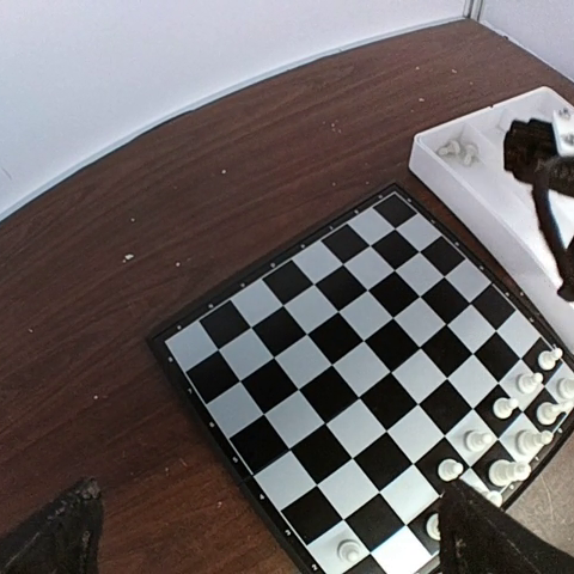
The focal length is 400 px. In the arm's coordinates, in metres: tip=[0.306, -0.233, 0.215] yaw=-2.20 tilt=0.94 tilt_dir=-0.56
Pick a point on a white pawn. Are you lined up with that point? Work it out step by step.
White pawn: pixel (502, 472)
Going straight down, the gripper lands at: (296, 505)
Offset right in the image ≈ 0.154 m
Offset up in the image ≈ 0.008 m
Image right, in the arm's axes = (cos(yaw), sin(yaw)) = (cos(-2.20), sin(-2.20)) = (-0.589, -0.808)
Image up, in the arm's axes = (-sin(yaw), cos(yaw)) = (0.808, -0.589)
Move = offset right · image right + offset up · image up = 0.154 · (-0.589, -0.808) + 0.008 · (0.808, -0.589) = (-0.084, -0.129) m
Target = tip + move = (0.306, -0.233) + (-0.084, -0.129) = (0.222, -0.362) m
Distance to move = √((-0.084)² + (-0.129)²) = 0.154 m
Lined up (within 0.02 m)? 0.154 ≥ 0.02, so no
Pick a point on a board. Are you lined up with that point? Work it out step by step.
Board: pixel (337, 371)
Going straight down, the gripper lands at: (296, 505)
Offset right in the image ≈ 0.033 m
Offset up in the image ≈ 0.098 m
Image right, in the arm's axes = (cos(yaw), sin(yaw)) = (cos(-2.20), sin(-2.20)) = (-0.589, -0.808)
Image up, in the arm's axes = (-sin(yaw), cos(yaw)) = (0.808, -0.589)
Move = offset right · image right + offset up · image up = 0.033 · (-0.589, -0.808) + 0.098 · (0.808, -0.589) = (0.060, -0.084) m
Target = tip + move = (0.306, -0.233) + (0.060, -0.084) = (0.366, -0.317) m
Distance to move = √(0.060² + (-0.084)²) = 0.103 m
Lined up (within 0.02 m)? 0.103 ≥ 0.02, so no
